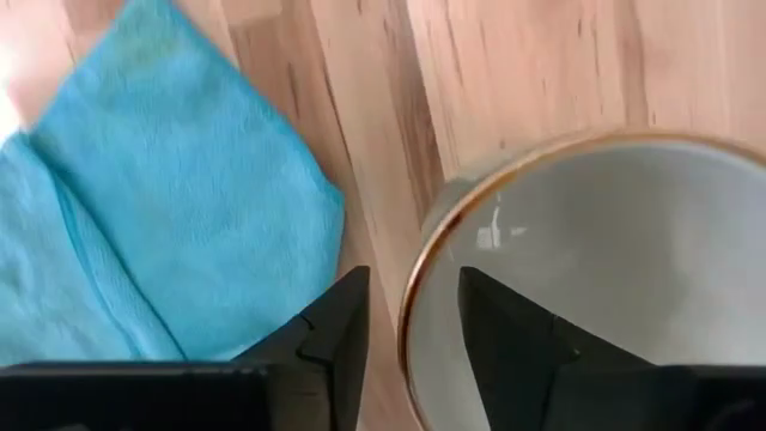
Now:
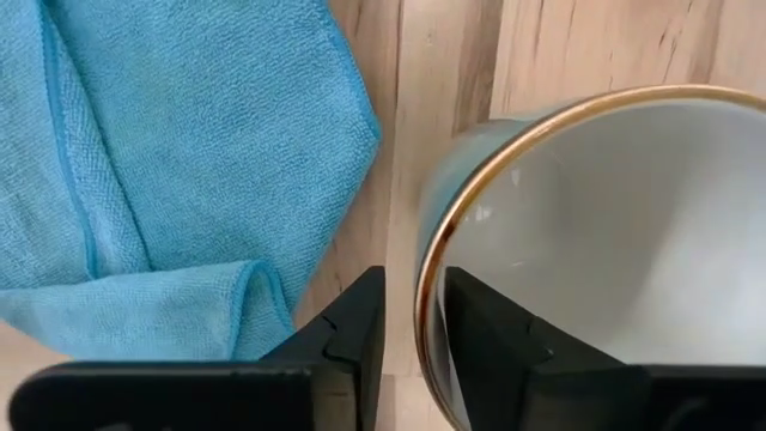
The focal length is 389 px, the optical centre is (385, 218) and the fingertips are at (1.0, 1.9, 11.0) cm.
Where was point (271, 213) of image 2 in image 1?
[272, 293]
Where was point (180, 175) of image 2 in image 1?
[191, 280]
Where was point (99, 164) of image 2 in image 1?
[124, 289]
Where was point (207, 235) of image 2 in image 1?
[227, 325]
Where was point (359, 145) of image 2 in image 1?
[326, 214]
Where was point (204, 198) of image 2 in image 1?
[215, 294]
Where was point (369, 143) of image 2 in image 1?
[333, 209]
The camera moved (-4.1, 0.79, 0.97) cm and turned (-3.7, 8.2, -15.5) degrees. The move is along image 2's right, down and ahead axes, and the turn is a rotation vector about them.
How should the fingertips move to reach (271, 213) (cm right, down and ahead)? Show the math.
Same point in image 1: (272, 293)
Lens distortion: small
With the camera's turn undone = (272, 293) rotated by (3.7, -8.2, 15.5) degrees = (197, 229)
Parallax in x = 197 - 271 = -74 px
Pixels from centre = 197 - 385 = -188 px
Depth = (focal length * move right - pixels from centre * move ahead) / parallax = (389 * (-4.1) - (-188) * 0.97) / (-74) = (-1594.9 - (-182.36)) / (-74) = -1412.54 / (-74) = 19.1 cm
Right of the camera = (x - centre x) * depth / focal length = (271 - 385) * 19.1 / 389 = -5.6 cm
Down from the camera = (y - centre y) * depth / focal length = (213 - 218) * 19.1 / 389 = -0.2 cm
From the fingertips = (right, down, depth) - fingertips = (-5.6, -0.2, 19.1) - (1.0, 1.9, 11.0) = (-6.6, -2.1, 8.1) cm
Would the fingertips close on that exact spot? no
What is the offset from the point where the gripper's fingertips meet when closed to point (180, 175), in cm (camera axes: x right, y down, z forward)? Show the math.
Same point in image 1: (191, 280)
Lens distortion: small
With the camera's turn undone = (191, 280) rotated by (3.7, -8.2, 15.5) degrees = (110, 193)
Parallax in x = 110 - 180 = -70 px
Pixels from centre = 110 - 385 = -275 px
Depth = (focal length * move right - pixels from centre * move ahead) / parallax = (389 * (-4.1) - (-275) * 0.97) / (-70) = (-1594.9 - (-266.75)) / (-70) = -1328.15 / (-70) = 19.0 cm
Right of the camera = (x - centre x) * depth / focal length = (180 - 385) * 19.0 / 389 = -10.0 cm
Down from the camera = (y - centre y) * depth / focal length = (175 - 218) * 19.0 / 389 = -2.1 cm
From the fingertips = (right, down, depth) - fingertips = (-10.0, -2.1, 19.0) - (1.0, 1.9, 11.0) = (-11.0, -4.0, 8.0) cm
Would the fingertips close on that exact spot? no
